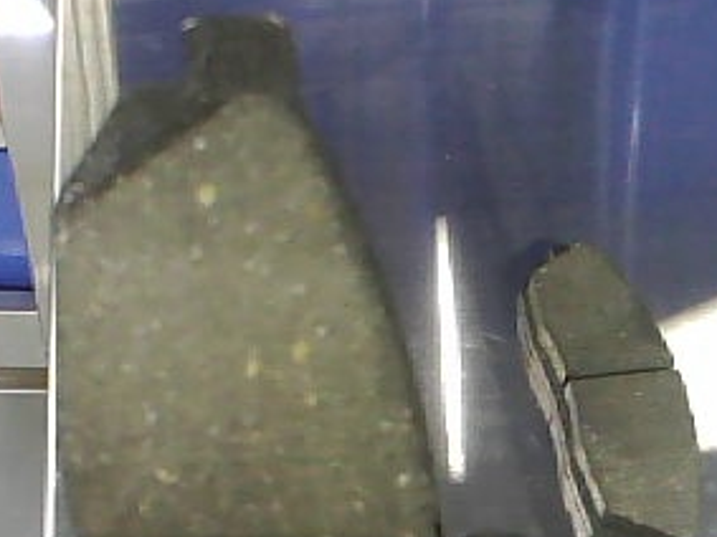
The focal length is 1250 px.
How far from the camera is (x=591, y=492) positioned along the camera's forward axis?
33.8cm

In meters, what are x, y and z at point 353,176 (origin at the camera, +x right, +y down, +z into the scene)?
(-0.002, -0.030, 0.418)

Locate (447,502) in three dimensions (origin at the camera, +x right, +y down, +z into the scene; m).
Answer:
(0.024, 0.064, 0.341)

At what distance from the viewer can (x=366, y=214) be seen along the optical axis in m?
0.407

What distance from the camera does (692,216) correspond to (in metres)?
0.419

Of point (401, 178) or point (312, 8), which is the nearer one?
point (401, 178)

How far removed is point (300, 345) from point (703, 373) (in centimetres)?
28.7

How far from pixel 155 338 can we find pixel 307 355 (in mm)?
14

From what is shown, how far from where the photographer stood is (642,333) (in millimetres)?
370

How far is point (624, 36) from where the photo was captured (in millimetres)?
475

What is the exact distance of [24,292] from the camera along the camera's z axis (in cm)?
96.7

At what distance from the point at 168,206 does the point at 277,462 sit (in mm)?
25

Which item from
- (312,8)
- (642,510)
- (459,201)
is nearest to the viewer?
(642,510)

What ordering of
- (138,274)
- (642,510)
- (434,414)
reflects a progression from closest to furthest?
(138,274) < (642,510) < (434,414)

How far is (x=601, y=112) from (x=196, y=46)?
335 mm

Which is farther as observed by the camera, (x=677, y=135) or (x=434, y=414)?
(x=677, y=135)

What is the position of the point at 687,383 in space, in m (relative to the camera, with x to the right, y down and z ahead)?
(0.096, 0.034, 0.374)

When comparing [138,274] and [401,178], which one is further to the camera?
[401,178]

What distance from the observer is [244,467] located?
0.363 ft

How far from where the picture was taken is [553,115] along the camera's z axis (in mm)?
445

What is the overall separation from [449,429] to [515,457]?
2.0 centimetres

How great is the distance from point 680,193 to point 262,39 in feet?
1.047

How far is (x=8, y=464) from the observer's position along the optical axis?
1306mm
